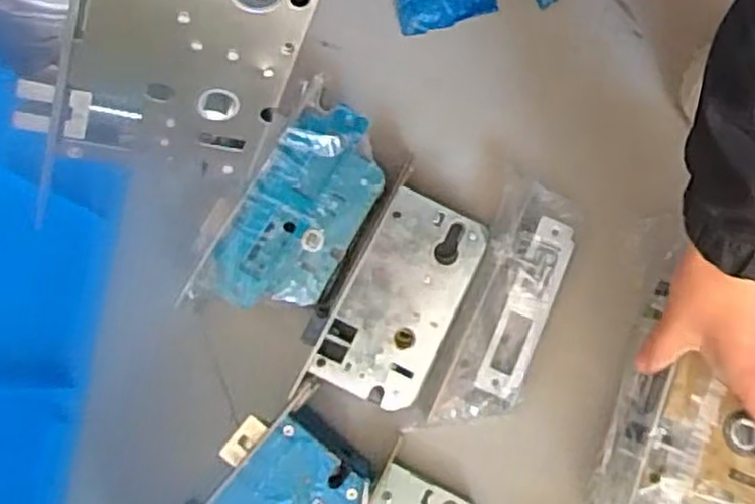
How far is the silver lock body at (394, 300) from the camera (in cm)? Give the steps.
Opposite edges: (444, 205), (354, 397)
Real span ≈ 12.9 cm
Apparent span = √((444 - 354)² + (397 - 205)²) = 212 px
Focal length ≈ 760 px
Depth = focal length × real span / apparent span = 760 × 12.9 / 212 = 46.2 cm
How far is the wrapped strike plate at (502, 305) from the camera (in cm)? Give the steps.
Opposite edges: (554, 191), (455, 423)
Real span ≈ 15.9 cm
Apparent span = √((554 - 455)² + (423 - 191)²) = 252 px
Depth = focal length × real span / apparent span = 760 × 15.9 / 252 = 48.0 cm
